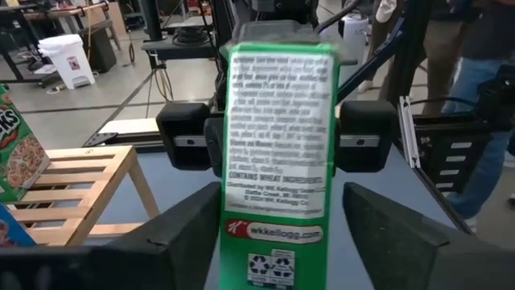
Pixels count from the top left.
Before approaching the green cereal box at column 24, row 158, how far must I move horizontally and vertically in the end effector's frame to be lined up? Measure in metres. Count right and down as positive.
[-0.27, 0.05]
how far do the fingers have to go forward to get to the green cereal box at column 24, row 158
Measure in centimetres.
17
